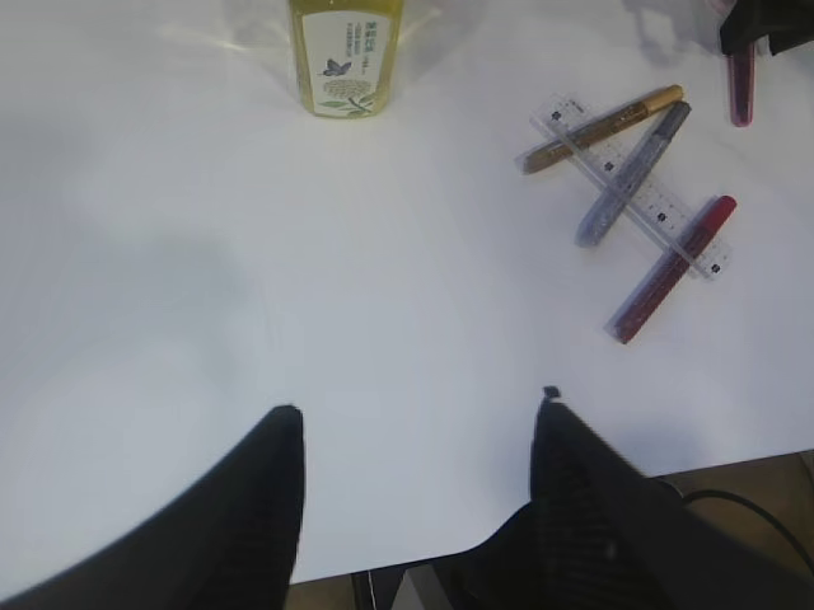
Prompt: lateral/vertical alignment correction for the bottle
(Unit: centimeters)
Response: 3.8 to the left, 6.5 up

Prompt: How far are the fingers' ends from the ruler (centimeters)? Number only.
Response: 37.8

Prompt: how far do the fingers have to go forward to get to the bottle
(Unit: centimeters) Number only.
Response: 26.5

